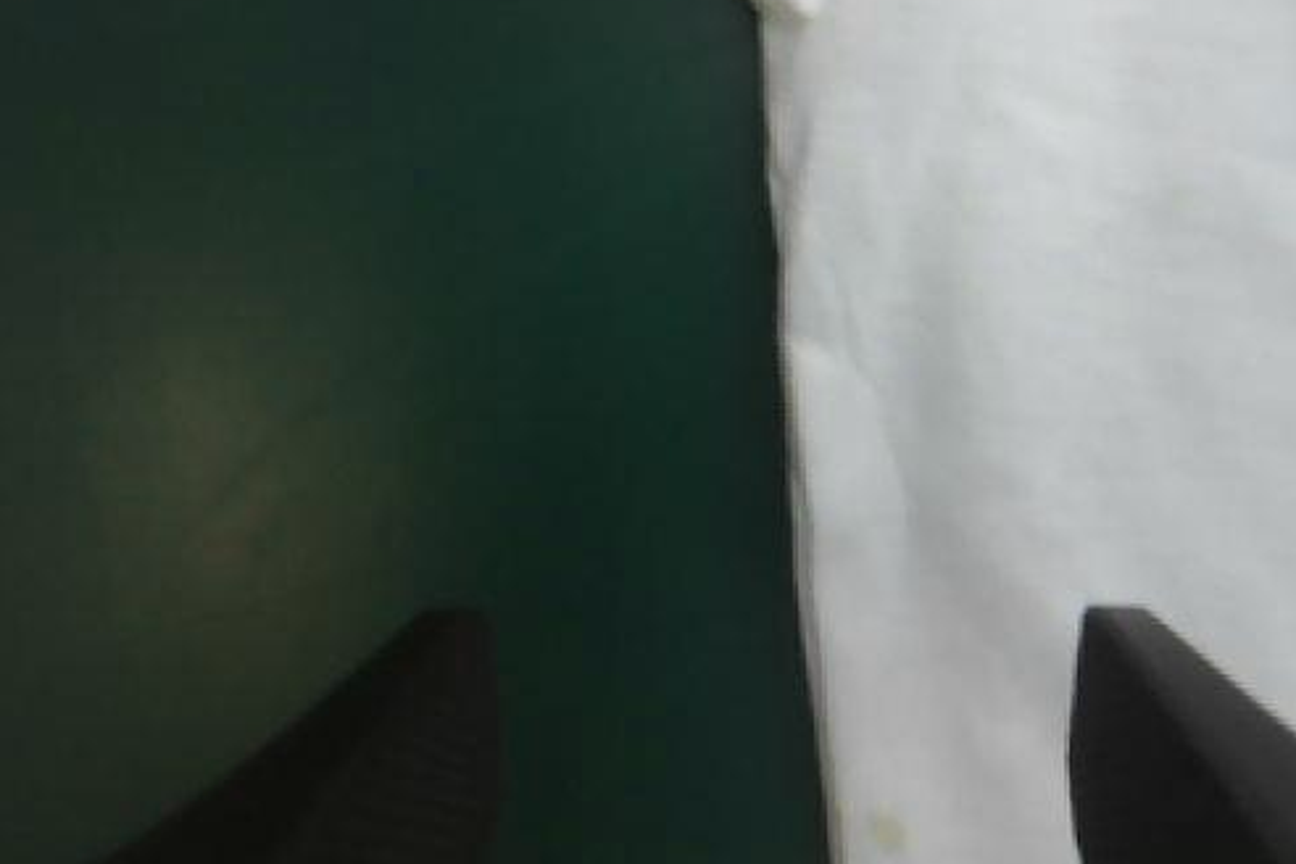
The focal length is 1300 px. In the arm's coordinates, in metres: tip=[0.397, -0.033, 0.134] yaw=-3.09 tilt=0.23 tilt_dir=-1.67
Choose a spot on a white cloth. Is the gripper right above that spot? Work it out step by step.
White cloth: at (1205, 111)
Spot straight below the gripper: (782, 572)
Offset right in the picture ~ 0.049 m
Offset up in the picture ~ 0.054 m
Picture right, in the arm's axes = (cos(yaw), sin(yaw)) = (cos(-3.09), sin(-3.09)) = (-0.999, -0.052)
Picture up, in the arm's axes = (-sin(yaw), cos(yaw)) = (0.052, -0.999)
Move = offset right * picture right + offset up * picture up = 0.049 * (-0.999, -0.052) + 0.054 * (0.052, -0.999) = (-0.046, -0.056) m
New position = tip + move = (0.397, -0.033) + (-0.046, -0.056) = (0.351, -0.089) m
Distance to move = sqrt((-0.046)**2 + (-0.056)**2) = 0.072 m
Lined up (within 0.02 m)? 0.072 >= 0.02, so no
